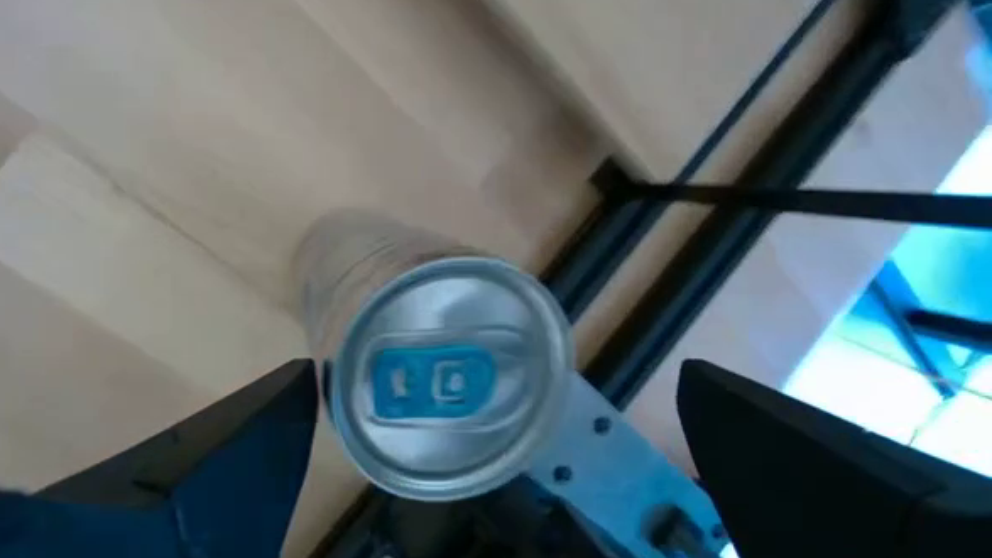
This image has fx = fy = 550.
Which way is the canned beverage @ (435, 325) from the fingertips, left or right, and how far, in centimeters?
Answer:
left 1.3
